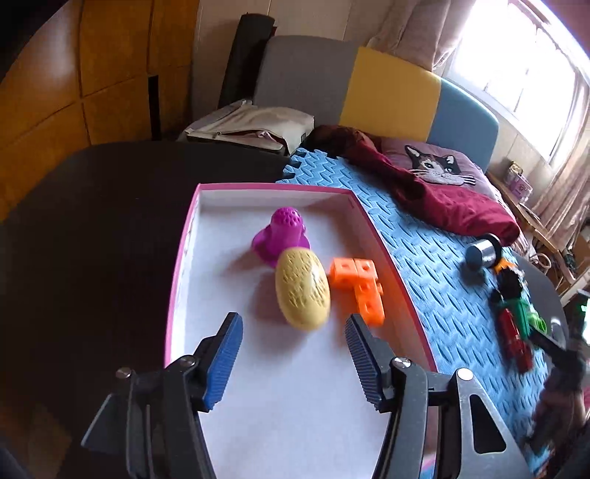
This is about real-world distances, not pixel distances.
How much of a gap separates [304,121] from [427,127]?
541mm

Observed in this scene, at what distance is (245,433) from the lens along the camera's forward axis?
0.12 meters

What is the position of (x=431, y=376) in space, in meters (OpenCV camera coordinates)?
(0.053, 0.045, 0.066)

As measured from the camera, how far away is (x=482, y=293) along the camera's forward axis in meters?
0.24

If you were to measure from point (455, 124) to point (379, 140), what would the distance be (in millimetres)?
386

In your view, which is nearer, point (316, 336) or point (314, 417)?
point (314, 417)

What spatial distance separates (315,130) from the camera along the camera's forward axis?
67.4 centimetres

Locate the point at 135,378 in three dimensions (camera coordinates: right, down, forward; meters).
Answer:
(-0.059, 0.045, 0.060)

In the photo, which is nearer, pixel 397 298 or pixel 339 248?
pixel 397 298

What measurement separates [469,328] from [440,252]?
0.12 metres

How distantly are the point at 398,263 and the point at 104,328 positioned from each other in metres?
0.32

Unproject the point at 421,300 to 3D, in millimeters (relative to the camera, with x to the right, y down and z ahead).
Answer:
(140, 47, 216)

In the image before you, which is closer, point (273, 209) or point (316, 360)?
point (316, 360)

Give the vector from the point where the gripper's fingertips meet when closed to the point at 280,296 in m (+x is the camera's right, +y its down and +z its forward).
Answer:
(-0.009, -0.005, 0.037)

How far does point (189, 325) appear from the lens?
15.9 cm

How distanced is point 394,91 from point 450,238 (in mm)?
723

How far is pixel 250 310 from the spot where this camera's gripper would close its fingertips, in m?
0.06

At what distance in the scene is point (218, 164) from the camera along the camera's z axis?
35.5cm

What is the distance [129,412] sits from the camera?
0.04 m

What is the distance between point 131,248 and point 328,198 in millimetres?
244

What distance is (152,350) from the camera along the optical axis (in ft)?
0.49

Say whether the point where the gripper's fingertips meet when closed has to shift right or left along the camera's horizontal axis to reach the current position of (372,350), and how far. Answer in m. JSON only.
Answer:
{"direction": "right", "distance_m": 0.033}

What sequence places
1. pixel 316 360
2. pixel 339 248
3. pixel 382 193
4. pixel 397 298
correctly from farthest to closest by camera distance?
pixel 382 193, pixel 339 248, pixel 397 298, pixel 316 360

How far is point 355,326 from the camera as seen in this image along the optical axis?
10.2cm

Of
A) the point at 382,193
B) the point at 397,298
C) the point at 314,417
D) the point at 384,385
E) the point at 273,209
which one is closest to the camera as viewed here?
the point at 384,385

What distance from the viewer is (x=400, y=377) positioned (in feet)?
0.22

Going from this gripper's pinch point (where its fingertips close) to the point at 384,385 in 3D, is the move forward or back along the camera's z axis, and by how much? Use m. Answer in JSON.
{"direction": "back", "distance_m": 0.064}
